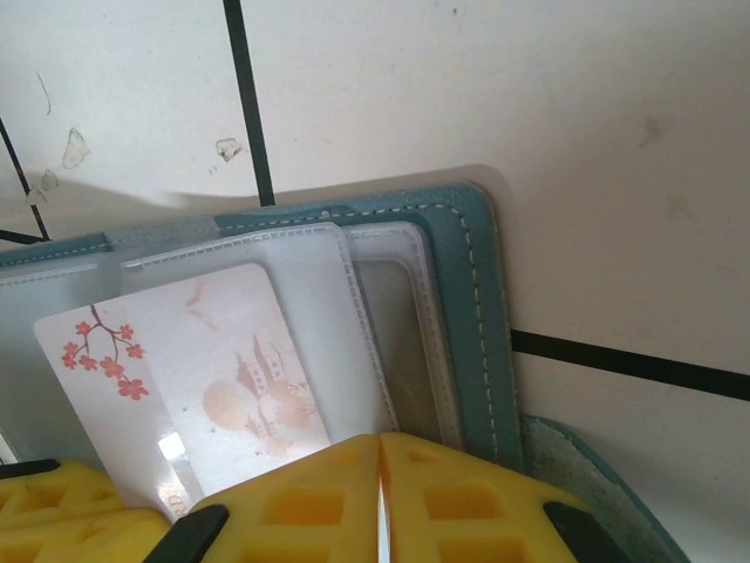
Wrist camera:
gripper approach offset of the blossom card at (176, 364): 1.2 centimeters
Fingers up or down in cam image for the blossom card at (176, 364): up
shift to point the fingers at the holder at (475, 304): right 1.4 centimeters / up 3.8 centimeters
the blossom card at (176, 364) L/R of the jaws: left
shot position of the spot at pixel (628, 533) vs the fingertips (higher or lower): lower
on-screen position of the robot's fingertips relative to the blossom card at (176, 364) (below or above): below
